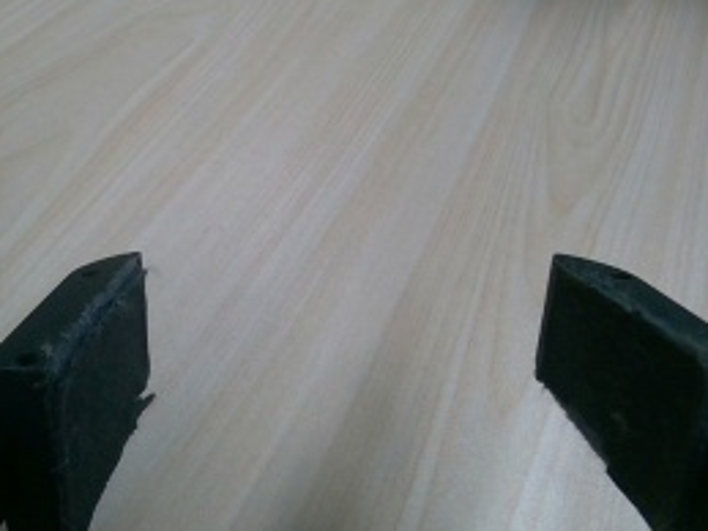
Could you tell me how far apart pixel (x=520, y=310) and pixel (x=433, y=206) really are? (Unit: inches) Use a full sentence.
The vector from pixel (x=520, y=310) to pixel (x=433, y=206) has a length of 1.8 in.
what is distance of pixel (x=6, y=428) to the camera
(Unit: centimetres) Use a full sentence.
From the lens, pixel (x=6, y=428) is about 6.5 cm away.
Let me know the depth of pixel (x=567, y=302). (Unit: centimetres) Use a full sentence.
In camera coordinates, pixel (x=567, y=302) has a depth of 9.7 cm.
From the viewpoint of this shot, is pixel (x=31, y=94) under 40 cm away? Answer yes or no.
yes
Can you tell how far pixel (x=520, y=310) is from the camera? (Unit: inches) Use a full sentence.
Seen from the camera, pixel (x=520, y=310) lies at a depth of 7.3 in.
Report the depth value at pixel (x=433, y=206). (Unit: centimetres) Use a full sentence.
The camera is separated from pixel (x=433, y=206) by 20.7 cm.
